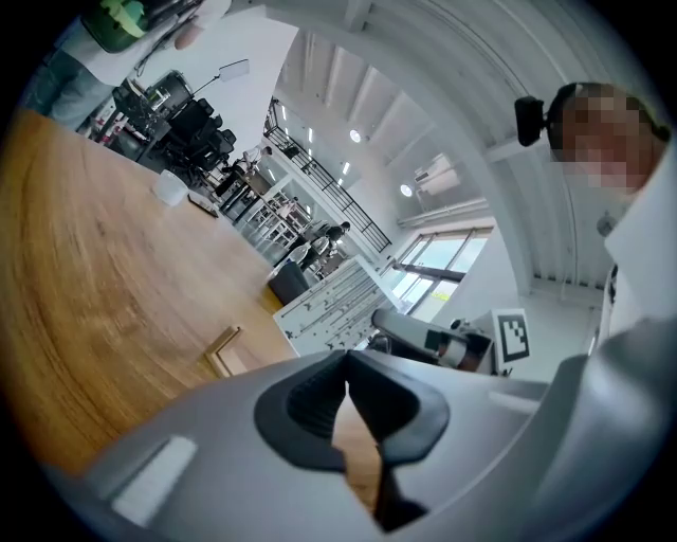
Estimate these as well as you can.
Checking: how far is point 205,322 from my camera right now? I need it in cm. 21.1cm.
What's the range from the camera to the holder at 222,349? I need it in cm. 18.0cm.
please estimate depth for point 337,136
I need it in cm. 464.3cm.
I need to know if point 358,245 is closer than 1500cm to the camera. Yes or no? Yes.
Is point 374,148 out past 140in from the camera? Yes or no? Yes.
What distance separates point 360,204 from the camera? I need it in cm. 596.0cm.
